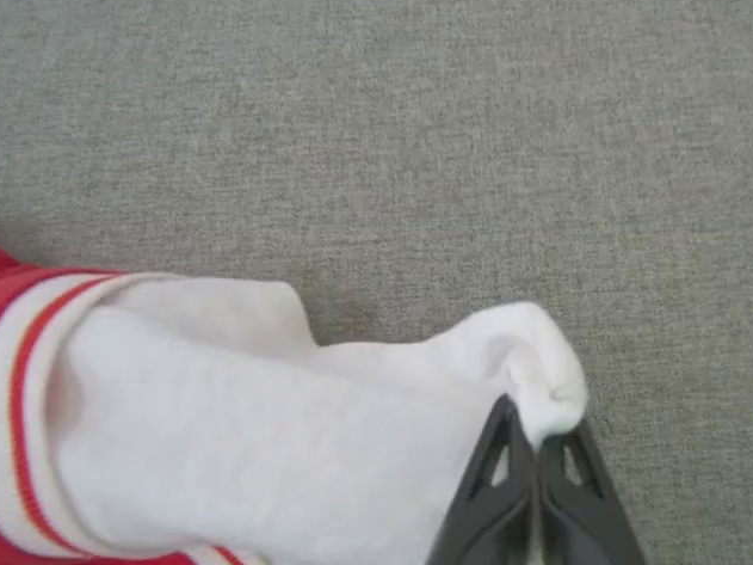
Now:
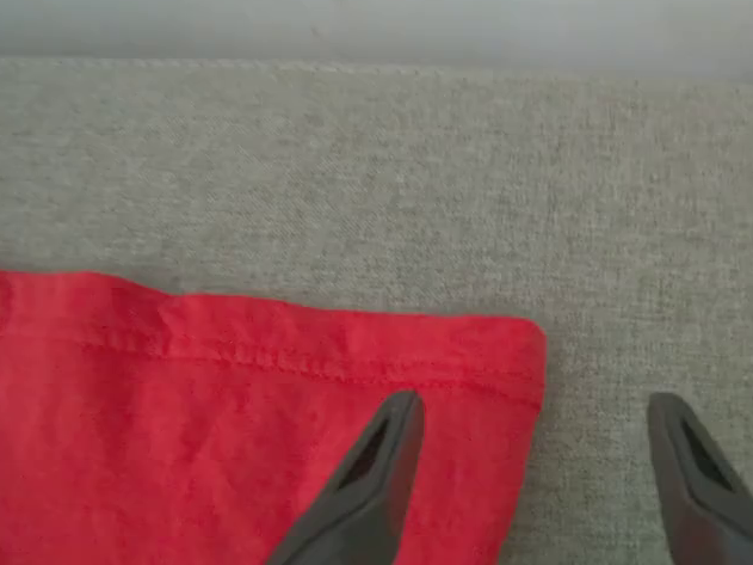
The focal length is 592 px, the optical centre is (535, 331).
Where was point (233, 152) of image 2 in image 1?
out of view
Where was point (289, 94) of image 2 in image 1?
out of view
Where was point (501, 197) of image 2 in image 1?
out of view
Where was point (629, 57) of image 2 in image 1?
out of view
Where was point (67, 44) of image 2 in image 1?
out of view
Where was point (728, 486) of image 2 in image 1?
on the gripper
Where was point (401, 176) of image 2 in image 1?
out of view
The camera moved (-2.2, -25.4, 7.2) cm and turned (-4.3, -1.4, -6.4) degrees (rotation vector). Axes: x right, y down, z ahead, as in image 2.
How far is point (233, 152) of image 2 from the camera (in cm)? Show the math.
In image 1: out of view, so can't triangulate
Estimated depth ~ 18.2 cm
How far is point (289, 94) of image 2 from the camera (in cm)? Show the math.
In image 1: out of view, so can't triangulate
Estimated depth ~ 19.2 cm
